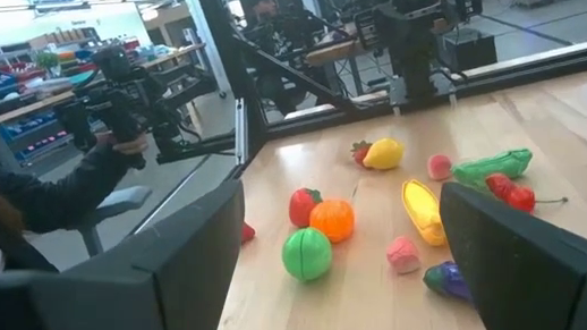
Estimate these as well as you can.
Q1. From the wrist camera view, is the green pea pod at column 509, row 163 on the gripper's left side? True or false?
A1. false

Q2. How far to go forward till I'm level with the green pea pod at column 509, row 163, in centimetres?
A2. The green pea pod at column 509, row 163: 28.4 cm.

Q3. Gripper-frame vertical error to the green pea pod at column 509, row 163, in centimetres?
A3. Move 11.4 cm down.

